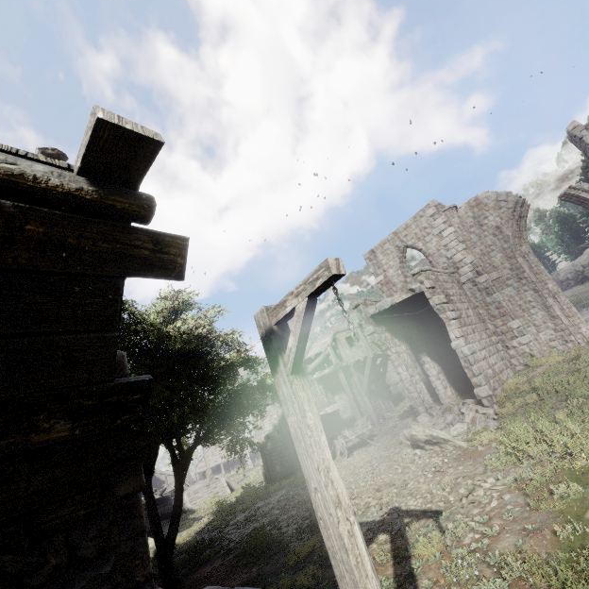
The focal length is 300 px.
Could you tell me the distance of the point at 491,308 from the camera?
650 inches

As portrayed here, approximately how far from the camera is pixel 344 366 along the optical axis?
24664 millimetres

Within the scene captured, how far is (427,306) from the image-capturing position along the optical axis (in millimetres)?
18793

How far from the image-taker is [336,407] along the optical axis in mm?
23391

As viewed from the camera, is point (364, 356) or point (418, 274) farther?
point (364, 356)

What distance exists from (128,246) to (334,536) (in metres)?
3.43

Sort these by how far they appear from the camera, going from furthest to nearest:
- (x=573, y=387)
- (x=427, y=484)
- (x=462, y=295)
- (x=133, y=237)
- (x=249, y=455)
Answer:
1. (x=249, y=455)
2. (x=462, y=295)
3. (x=573, y=387)
4. (x=427, y=484)
5. (x=133, y=237)

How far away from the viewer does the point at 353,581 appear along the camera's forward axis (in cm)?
283

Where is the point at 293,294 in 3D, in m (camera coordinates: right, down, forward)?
(-0.01, 0.01, 3.44)

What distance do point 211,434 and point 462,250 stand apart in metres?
16.6

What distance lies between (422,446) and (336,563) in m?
9.51

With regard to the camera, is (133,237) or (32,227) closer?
(32,227)

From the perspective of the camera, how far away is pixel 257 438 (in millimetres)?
23733

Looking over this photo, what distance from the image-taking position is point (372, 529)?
301 inches

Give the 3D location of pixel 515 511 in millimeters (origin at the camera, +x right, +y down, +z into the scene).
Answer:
(4293, 4201, 5818)

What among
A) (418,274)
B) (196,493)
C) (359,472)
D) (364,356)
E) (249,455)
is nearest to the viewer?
(359,472)

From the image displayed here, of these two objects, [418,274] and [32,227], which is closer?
[32,227]

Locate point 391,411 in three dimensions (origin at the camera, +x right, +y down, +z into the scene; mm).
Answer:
(8760, 10550, 27206)

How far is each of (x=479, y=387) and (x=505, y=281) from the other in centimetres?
727

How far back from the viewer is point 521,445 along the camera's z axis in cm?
789

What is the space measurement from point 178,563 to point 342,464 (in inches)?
326

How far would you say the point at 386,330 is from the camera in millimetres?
16052

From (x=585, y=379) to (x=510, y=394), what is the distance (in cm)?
292
